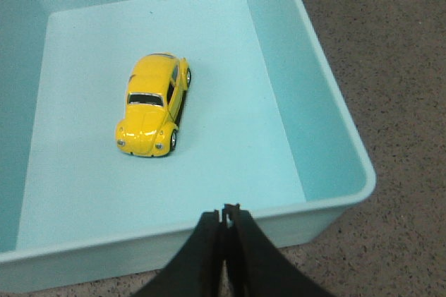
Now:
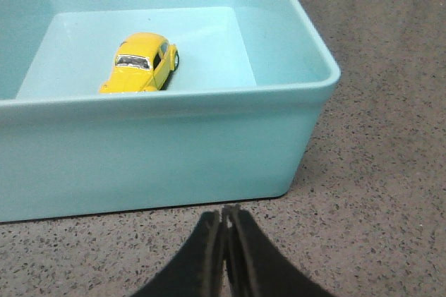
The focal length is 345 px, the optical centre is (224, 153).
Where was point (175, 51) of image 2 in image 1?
[186, 68]
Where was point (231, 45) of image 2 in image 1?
[245, 43]
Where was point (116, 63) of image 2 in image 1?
[129, 101]
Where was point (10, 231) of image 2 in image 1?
[58, 295]
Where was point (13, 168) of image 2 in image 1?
[56, 272]
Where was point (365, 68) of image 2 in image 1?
[392, 63]
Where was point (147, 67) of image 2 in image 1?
[161, 104]
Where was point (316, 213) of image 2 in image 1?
[344, 258]
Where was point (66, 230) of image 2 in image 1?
[109, 291]
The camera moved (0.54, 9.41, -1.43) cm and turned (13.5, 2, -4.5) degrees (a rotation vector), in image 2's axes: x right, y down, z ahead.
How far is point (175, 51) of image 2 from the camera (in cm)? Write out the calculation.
In image 1: (186, 68)
Lens distortion: small
With the camera's turn undone = (186, 68) rotated by (-13.5, -2, 4.5) degrees = (179, 148)
Shift in y = 148 − 51 = 97 px
Pixels from centre = 148 − 153 = -5 px
Depth = (focal length × move down − pixels from centre × move ahead) / shift = (345 × 9.41 − (-5) × (-1.43)) / 97 = (3246.45 − 7.15) / 97 = 3239.3 / 97 = 33.4 cm
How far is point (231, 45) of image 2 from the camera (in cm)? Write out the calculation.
In image 1: (245, 43)
Lens distortion: small
With the camera's turn undone = (245, 43) rotated by (-13.5, -2, 4.5) degrees = (237, 129)
Shift in y = 129 − 45 = 84 px
Pixels from centre = 129 − 153 = -24 px
Depth = (focal length × move down − pixels from centre × move ahead) / shift = (345 × 9.41 − (-24) × (-1.43)) / 84 = (3246.45 − 34.32) / 84 = 3212.13 / 84 = 38.2 cm
